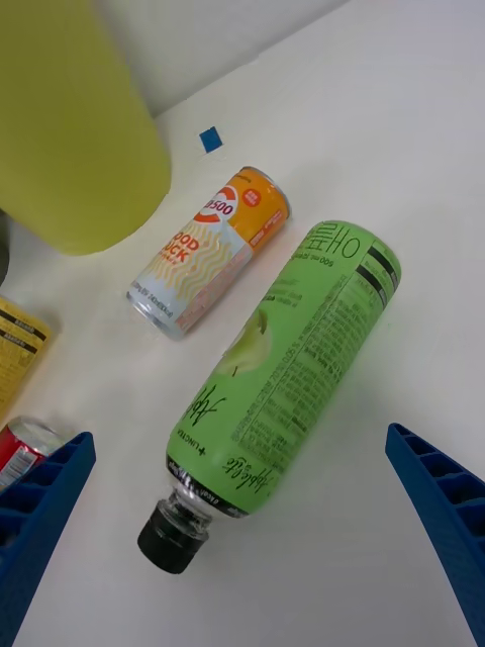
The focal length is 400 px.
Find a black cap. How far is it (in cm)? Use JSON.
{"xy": [175, 534], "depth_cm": 19.5}
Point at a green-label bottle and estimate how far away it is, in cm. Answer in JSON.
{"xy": [289, 364], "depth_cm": 19.9}
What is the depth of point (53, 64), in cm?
26.1
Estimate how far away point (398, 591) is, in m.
0.19
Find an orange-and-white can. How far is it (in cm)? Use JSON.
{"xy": [208, 254], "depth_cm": 27.6}
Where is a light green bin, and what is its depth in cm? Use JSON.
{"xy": [71, 142], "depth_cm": 29.8}
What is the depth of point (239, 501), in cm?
19.0
